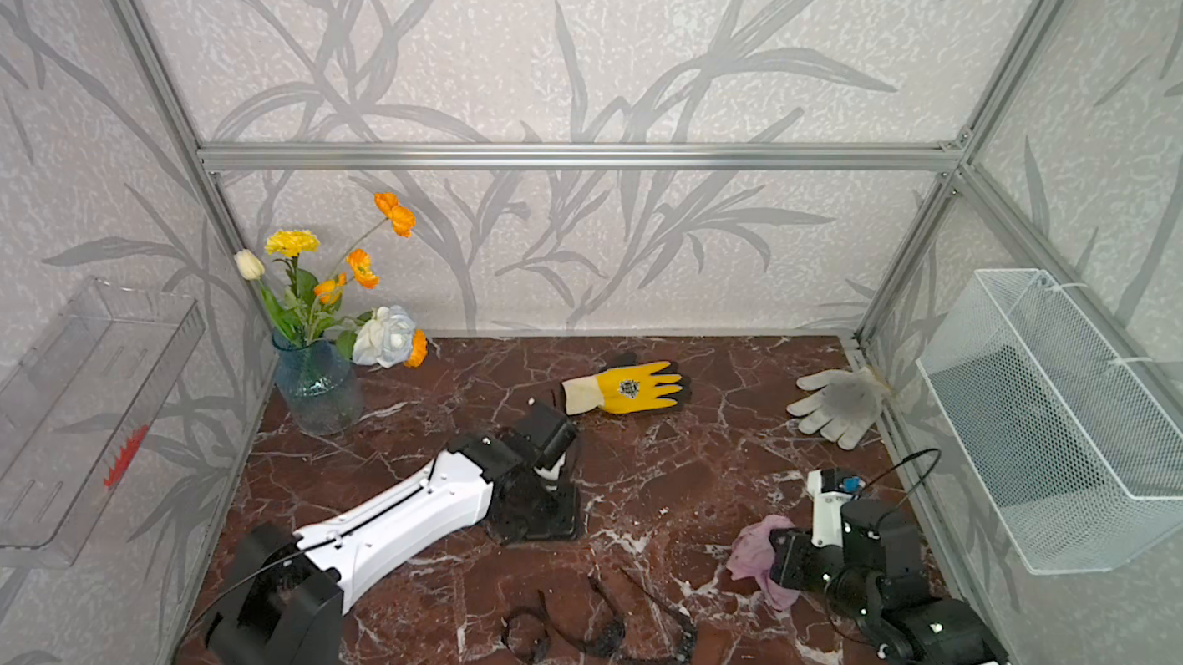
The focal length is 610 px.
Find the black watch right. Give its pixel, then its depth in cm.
(687, 652), 80.5 cm
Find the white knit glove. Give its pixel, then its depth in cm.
(845, 403), 112.0 cm
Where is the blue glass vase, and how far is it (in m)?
(324, 401), 1.024 m
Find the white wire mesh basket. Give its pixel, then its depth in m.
(1007, 383), 0.989 m
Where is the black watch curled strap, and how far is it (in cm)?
(524, 634), 86.2 cm
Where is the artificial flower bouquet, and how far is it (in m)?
(383, 336), 0.832 m
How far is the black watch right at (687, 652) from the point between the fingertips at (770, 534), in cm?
18.9
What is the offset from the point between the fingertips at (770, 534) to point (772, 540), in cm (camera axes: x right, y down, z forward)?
-0.3, 0.4, -1.4
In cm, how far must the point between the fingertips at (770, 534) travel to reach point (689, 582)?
16.6
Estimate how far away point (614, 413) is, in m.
1.10
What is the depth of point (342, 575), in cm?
46.0
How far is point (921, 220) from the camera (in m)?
1.05
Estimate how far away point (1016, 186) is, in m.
0.89
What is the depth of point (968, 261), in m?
0.99
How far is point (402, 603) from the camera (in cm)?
88.9
